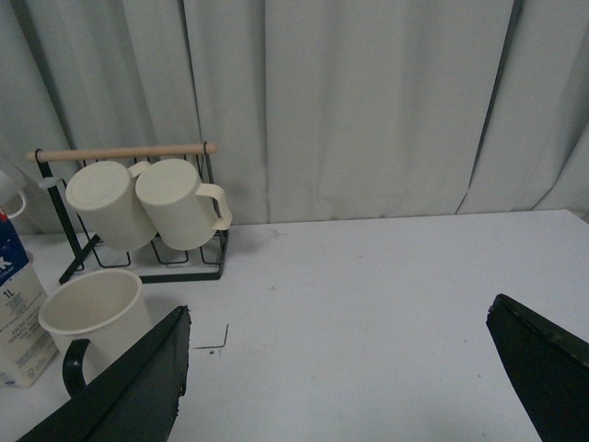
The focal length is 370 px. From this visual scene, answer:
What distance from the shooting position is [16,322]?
1.170 ft

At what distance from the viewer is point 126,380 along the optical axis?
0.231 ft

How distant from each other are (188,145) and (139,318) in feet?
0.751

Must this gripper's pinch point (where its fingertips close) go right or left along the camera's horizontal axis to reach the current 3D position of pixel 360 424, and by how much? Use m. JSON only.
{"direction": "right", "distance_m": 0.052}

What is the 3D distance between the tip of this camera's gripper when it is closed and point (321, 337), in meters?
0.345

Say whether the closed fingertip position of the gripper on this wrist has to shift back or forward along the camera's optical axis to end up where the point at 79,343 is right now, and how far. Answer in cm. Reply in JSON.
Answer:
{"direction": "forward", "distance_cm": 22.4}

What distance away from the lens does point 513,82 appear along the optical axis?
50.3cm

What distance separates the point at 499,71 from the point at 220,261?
0.482 meters

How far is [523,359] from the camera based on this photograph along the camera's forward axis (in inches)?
3.39

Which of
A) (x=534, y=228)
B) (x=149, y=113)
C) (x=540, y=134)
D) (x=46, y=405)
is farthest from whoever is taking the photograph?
(x=534, y=228)

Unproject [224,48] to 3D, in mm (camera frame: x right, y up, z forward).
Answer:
(-90, 223, 459)

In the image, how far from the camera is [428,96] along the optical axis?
0.514m

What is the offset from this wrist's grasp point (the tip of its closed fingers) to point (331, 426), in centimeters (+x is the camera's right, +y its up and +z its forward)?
(2.6, -16.3, 23.5)

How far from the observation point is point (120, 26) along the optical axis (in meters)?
0.449

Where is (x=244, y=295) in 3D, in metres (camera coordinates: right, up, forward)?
(-0.068, -0.094, 0.494)

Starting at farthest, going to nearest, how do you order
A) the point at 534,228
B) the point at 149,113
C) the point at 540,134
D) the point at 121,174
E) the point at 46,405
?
the point at 534,228
the point at 540,134
the point at 149,113
the point at 121,174
the point at 46,405

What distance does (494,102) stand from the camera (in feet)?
1.728

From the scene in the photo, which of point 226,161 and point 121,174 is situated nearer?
point 121,174

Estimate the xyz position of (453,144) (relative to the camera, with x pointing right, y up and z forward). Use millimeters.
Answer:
(242, 125, 559)

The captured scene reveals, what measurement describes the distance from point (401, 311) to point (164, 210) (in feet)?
1.030

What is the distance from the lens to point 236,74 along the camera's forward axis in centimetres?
47.9

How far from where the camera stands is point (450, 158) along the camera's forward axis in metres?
0.575

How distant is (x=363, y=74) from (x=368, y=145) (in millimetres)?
107

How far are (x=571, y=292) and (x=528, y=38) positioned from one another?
33.8 centimetres

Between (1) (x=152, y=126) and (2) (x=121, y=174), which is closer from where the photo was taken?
(2) (x=121, y=174)

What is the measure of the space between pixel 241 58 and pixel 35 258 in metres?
0.449
